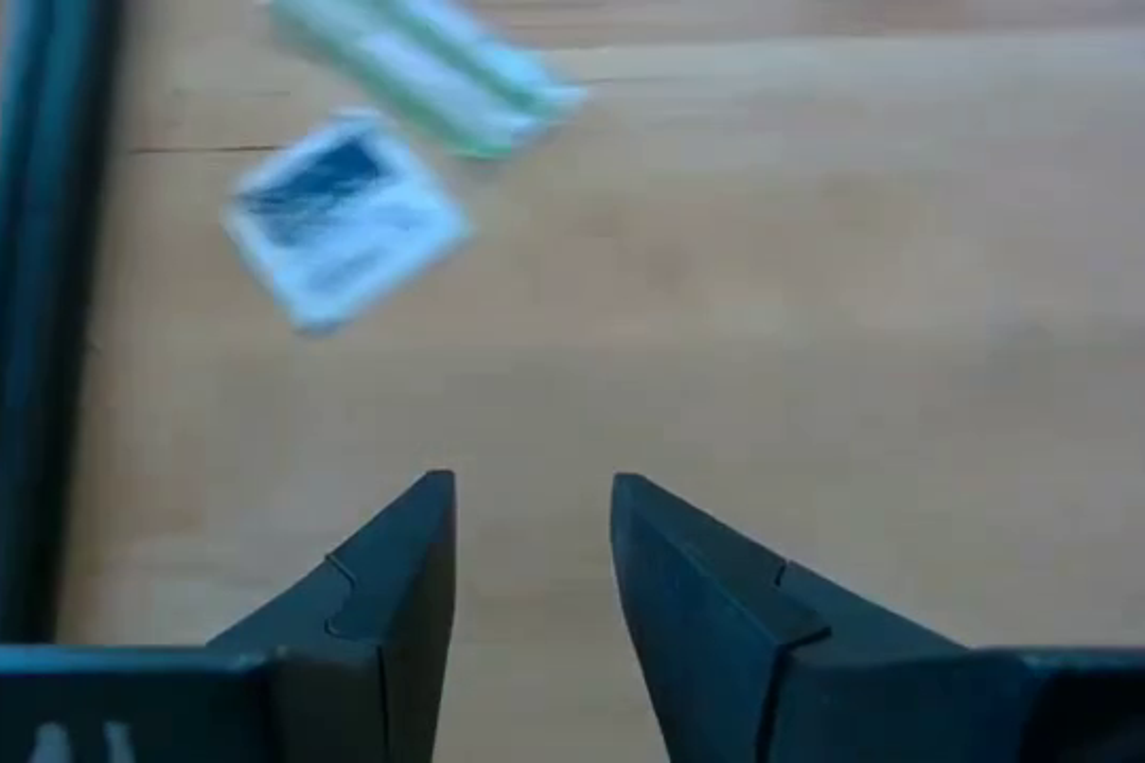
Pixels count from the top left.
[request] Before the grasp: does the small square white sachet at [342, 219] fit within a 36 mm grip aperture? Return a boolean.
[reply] False
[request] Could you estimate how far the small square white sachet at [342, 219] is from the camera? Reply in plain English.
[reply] Along the camera's viewing axis, the small square white sachet at [342, 219] is 18.9 cm out.
